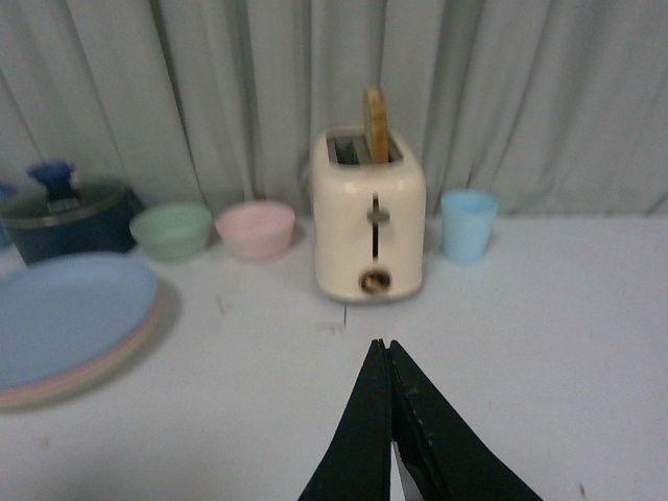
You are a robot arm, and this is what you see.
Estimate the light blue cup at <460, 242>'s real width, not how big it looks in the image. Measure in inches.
roughly 2.6 in
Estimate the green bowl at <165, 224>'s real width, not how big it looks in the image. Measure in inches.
roughly 4.4 in
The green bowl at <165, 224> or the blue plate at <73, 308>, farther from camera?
the green bowl
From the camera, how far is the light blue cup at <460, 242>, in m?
roughly 0.572 m
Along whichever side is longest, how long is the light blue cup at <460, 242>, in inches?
roughly 4.1 in
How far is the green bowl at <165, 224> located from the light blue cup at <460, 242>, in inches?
roughly 17.9 in
